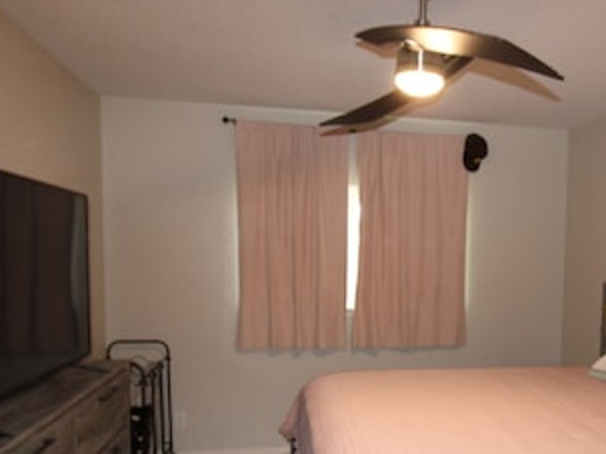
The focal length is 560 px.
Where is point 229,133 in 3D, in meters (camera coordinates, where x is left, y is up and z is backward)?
(0.46, 0.62, -4.17)

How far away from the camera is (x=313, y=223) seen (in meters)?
4.06

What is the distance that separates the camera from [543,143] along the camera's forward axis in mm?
4270

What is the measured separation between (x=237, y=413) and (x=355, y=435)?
7.35 feet

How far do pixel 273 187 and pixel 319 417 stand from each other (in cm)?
204

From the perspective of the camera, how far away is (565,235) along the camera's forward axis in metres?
4.23

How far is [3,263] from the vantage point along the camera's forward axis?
209 centimetres

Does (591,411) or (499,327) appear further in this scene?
(499,327)

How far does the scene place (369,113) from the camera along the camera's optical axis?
2662mm

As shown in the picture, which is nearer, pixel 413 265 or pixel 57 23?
pixel 57 23

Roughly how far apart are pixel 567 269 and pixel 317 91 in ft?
7.66

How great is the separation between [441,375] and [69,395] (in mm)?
1816

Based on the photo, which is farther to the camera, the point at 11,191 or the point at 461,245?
the point at 461,245

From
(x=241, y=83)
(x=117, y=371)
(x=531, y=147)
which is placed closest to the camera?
(x=117, y=371)

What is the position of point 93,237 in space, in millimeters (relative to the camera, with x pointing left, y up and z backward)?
(1271, -97, -3937)

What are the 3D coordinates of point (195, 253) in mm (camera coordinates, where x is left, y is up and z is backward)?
(700, -204, -4131)

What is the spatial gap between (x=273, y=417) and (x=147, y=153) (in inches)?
78.9

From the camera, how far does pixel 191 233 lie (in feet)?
13.6

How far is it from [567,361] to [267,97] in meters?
2.92

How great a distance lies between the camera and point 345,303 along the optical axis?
13.3 ft

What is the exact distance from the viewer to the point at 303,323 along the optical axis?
4.03 metres

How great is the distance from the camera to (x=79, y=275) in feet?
9.29

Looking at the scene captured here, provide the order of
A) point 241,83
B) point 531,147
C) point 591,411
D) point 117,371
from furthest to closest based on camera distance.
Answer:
point 531,147 → point 241,83 → point 117,371 → point 591,411
